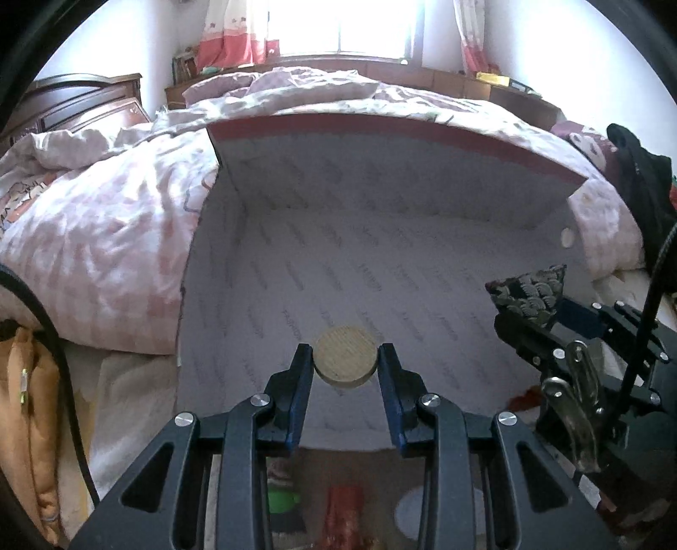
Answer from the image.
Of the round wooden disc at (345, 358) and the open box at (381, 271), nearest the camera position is the round wooden disc.
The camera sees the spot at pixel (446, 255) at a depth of 19.3 centimeters.
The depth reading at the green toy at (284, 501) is 10.4 centimeters.
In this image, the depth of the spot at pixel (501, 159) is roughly 13.6 centimeters.
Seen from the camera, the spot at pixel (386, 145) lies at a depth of 12.8 centimeters.
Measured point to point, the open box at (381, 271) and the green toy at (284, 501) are 16.4 centimeters apart.
